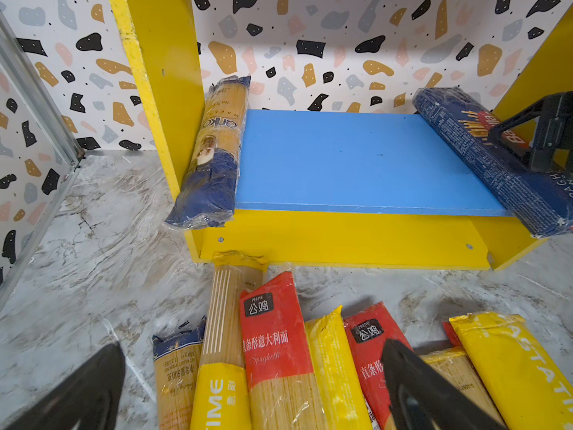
To bring the yellow Pastatime bag at <533, 395> over to the blue-ended pack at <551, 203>, does the robot need to move it down or up in the image? Return JSON. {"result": "up"}
As pictured, is the blue-ended pack to the left or the right of the gripper fingers? Return JSON. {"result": "right"}
Could you check whether the yellow Pastatime bag at <533, 395> is right or left of the gripper in this image? Return JSON. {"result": "right"}
